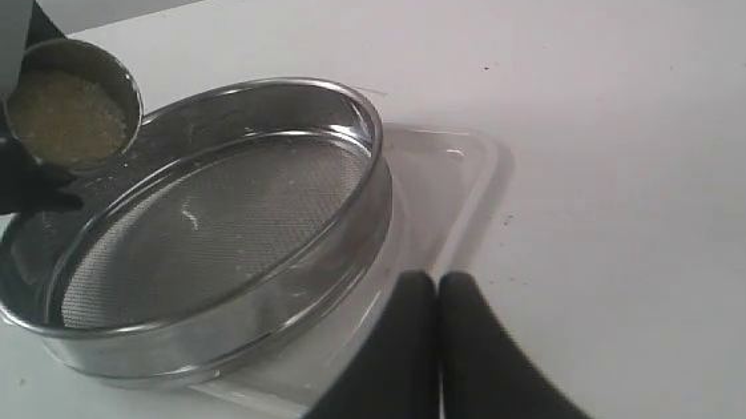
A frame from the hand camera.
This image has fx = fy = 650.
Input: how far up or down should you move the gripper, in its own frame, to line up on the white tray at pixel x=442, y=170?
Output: Go 8.2 centimetres down.
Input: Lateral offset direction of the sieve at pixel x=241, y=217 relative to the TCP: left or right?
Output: The sieve at pixel x=241, y=217? left.
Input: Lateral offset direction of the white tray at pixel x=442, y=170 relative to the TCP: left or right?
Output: The white tray at pixel x=442, y=170? right.
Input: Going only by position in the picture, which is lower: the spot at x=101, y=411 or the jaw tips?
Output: The spot at x=101, y=411 is lower in the picture.
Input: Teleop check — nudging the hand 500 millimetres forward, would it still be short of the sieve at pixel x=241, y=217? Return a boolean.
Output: false
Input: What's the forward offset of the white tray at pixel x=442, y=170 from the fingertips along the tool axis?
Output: 27.7 centimetres more.
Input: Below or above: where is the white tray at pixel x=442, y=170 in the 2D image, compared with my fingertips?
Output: In the 2D image, the white tray at pixel x=442, y=170 is above the fingertips.
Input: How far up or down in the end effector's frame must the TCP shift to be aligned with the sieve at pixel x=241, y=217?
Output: It's 10.7 centimetres down in the gripper's frame.
